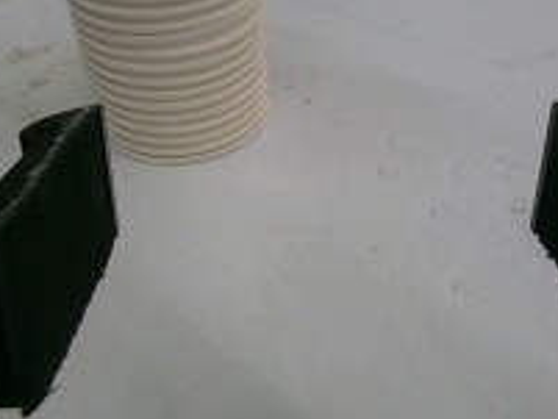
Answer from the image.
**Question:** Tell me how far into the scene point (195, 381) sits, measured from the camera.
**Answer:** Point (195, 381) sits about 17.3 cm away.

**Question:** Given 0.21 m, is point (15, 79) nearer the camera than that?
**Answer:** no

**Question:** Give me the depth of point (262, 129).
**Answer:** Estimated at 25.0 cm.

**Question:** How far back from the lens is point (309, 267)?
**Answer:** Roughly 20.0 cm.

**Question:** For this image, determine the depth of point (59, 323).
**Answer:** It's about 8.7 cm away.

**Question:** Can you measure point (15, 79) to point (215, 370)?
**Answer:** Just about 18.6 cm.

